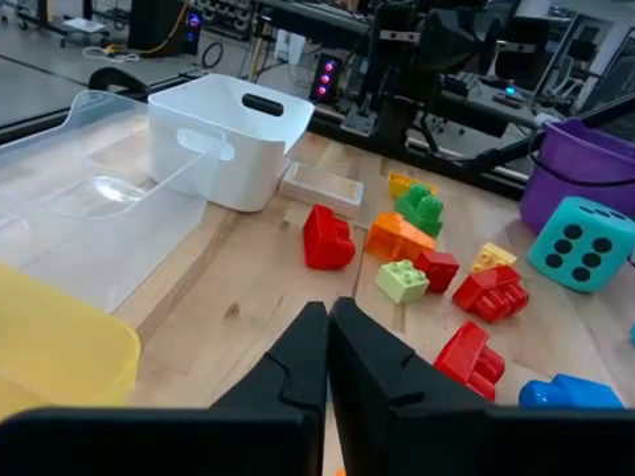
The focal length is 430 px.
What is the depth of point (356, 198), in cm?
48.8
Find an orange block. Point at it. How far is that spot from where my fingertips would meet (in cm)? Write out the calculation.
Where the fingertips would meet: pixel (326, 317), depth ≈ 11.0 cm
Orange block: pixel (396, 239), depth ≈ 41.0 cm
Ahead = object depth − fingertip depth = 41.0 − 11.0 = 30.0 cm
Right of the fingertips ≈ 9.5 cm
Down from the fingertips ≈ -2.1 cm
Total distance = √(ahead² + right² + down²) = √(30.0² + 9.5² + (-2.1)²) = 31.5 cm
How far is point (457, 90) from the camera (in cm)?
110.8
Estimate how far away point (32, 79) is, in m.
3.072
